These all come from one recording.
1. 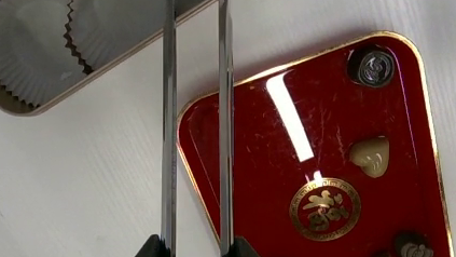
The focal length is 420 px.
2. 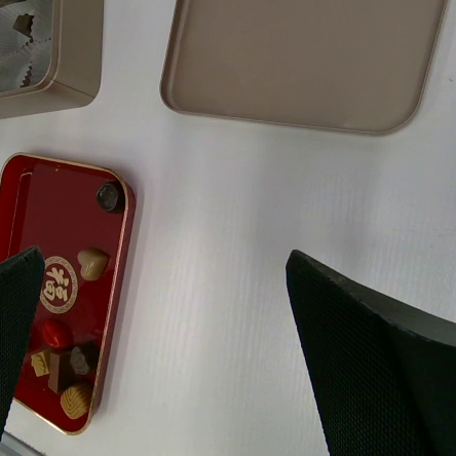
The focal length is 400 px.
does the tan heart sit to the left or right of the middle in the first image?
Right
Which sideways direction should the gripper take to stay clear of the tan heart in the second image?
Right
